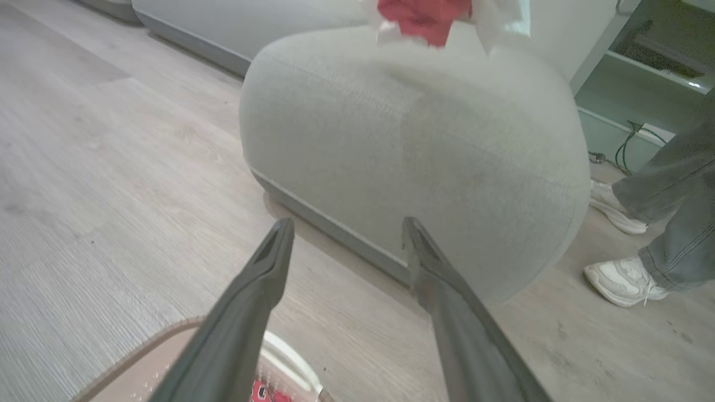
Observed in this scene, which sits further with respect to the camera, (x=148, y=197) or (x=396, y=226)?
(x=148, y=197)

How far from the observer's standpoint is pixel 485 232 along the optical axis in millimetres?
368

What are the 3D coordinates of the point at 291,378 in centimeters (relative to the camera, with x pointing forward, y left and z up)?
(30.6, 7.2, -21.6)

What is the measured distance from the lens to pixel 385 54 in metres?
0.445

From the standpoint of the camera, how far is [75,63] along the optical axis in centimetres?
95.7

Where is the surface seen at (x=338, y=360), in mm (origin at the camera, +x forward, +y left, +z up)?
(444, 26, -281)

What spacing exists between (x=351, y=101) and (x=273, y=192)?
0.292 metres

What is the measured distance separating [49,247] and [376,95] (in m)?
0.639

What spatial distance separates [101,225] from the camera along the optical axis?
1.716ft

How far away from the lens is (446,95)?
1.259 feet

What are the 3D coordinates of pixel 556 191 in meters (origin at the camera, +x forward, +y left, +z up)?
(0.329, -0.251, 0.000)

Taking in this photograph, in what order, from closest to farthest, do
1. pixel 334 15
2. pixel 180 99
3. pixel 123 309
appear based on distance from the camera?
pixel 123 309 < pixel 334 15 < pixel 180 99

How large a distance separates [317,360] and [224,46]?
1.113 m

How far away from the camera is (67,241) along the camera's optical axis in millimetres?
483

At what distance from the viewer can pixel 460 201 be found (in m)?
0.367

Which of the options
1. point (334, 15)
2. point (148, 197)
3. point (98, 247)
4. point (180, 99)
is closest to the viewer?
point (98, 247)

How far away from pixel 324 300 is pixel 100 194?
54.0 cm

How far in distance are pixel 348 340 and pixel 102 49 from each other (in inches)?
58.37

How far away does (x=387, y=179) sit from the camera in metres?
0.406

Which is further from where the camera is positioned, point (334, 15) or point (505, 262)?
point (334, 15)

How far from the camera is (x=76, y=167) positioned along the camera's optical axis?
0.612 metres

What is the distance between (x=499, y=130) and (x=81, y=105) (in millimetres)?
1120

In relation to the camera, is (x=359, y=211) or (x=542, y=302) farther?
(x=542, y=302)
